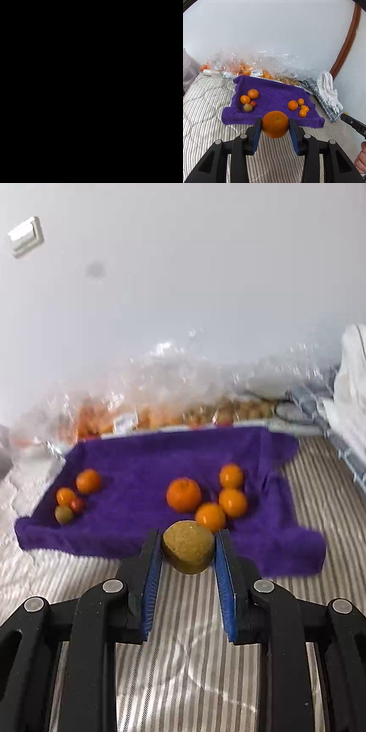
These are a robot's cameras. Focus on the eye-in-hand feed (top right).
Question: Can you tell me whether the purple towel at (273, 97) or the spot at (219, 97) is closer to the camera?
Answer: the spot at (219, 97)

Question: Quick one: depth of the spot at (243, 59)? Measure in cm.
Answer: 42.5 centimetres

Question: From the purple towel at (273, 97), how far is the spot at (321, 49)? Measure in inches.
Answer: 20.2 inches

